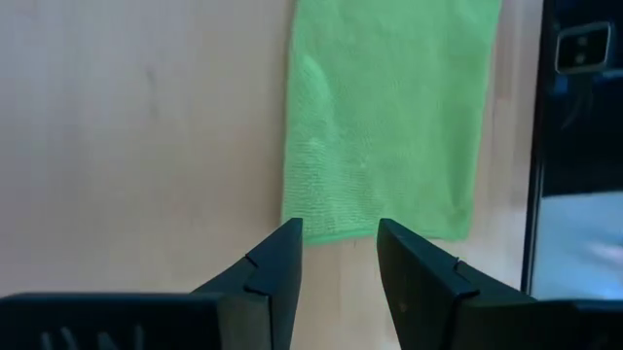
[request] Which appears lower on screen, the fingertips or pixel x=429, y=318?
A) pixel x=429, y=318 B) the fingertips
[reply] A
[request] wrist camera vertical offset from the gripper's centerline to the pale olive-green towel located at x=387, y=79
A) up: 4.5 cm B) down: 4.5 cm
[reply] A
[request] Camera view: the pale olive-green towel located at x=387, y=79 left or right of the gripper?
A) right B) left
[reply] A
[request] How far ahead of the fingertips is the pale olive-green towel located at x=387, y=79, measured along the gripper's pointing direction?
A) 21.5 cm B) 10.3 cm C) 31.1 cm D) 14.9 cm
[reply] D
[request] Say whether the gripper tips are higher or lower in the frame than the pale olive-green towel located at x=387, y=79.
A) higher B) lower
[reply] B
